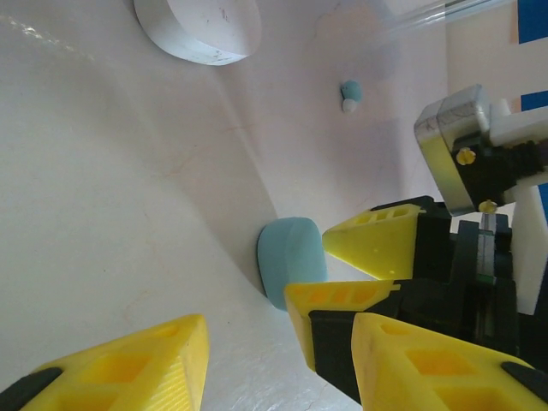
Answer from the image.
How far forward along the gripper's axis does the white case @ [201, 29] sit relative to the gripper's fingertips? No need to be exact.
8 cm.
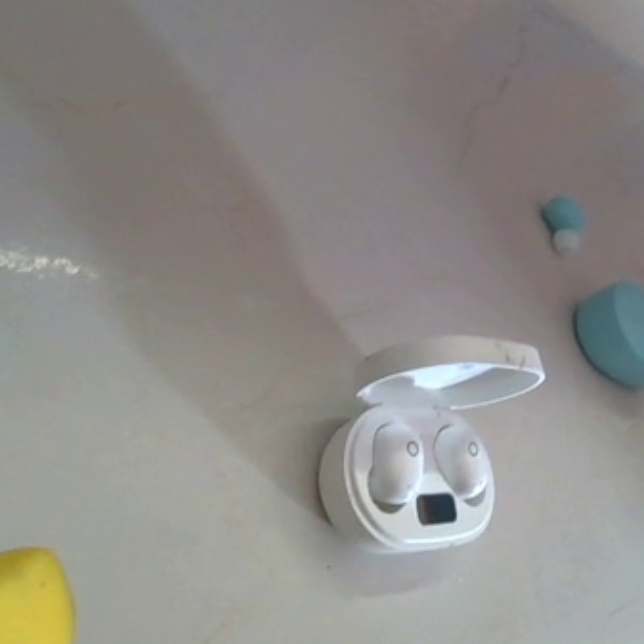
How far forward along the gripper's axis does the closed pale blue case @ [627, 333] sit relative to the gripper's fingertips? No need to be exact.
22 cm.
